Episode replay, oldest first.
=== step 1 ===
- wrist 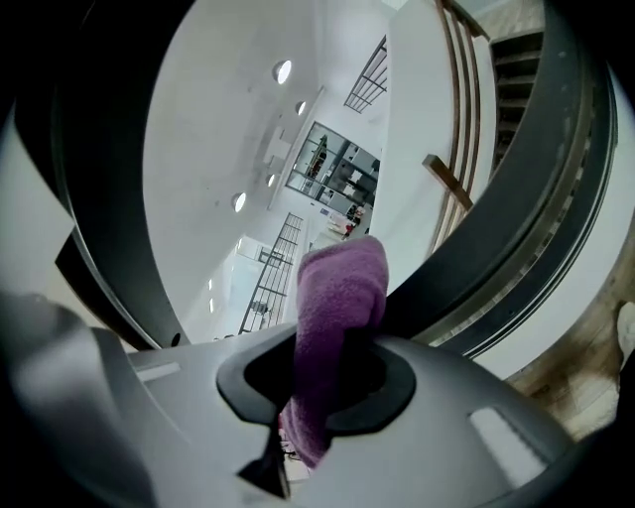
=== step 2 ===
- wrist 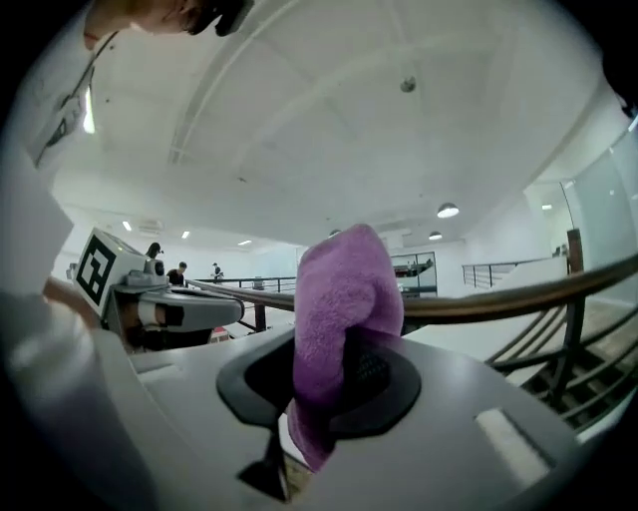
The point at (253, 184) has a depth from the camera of 3.6 m.
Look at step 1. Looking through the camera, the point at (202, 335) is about 5.2 m away.
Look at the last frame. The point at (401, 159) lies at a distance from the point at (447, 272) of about 5.7 m.
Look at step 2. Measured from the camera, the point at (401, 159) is 2.9 m away.
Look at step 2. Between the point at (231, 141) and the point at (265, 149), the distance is 0.7 m.
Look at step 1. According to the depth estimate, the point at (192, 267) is 2.9 m from the camera.
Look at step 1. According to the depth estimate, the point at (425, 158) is 1.2 m from the camera.
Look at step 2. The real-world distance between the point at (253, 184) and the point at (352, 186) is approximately 2.7 m.
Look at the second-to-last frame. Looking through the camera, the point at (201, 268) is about 3.0 m away.
